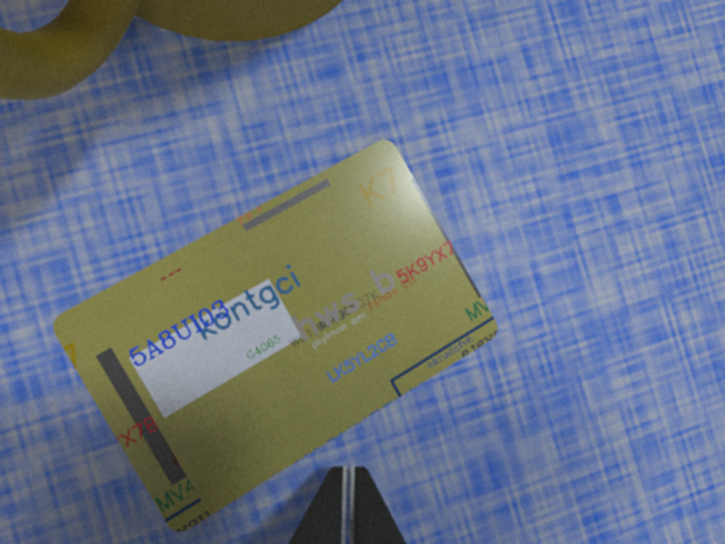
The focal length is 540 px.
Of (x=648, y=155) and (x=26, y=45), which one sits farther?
(x=648, y=155)

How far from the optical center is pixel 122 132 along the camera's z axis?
120 mm

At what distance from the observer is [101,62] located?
97 mm

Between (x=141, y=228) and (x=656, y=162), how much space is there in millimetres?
126

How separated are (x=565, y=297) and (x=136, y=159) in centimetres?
10.5

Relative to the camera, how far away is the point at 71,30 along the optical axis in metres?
0.09

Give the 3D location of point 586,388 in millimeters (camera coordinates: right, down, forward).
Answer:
(54, 28, 131)

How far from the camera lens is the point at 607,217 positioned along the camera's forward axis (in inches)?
5.30

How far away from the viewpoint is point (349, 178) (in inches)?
4.95

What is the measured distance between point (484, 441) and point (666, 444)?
4.7 cm

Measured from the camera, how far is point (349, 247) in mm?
125

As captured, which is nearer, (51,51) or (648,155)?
(51,51)

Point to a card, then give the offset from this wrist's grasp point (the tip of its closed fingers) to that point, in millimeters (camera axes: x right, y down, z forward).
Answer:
(275, 332), offset (-17, -29, 5)

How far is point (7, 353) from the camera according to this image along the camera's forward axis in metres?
0.12

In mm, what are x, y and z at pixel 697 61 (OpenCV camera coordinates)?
(87, -55, 140)

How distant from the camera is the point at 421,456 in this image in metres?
0.12

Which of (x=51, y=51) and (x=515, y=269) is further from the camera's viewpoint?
(x=515, y=269)

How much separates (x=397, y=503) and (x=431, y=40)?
0.11 m
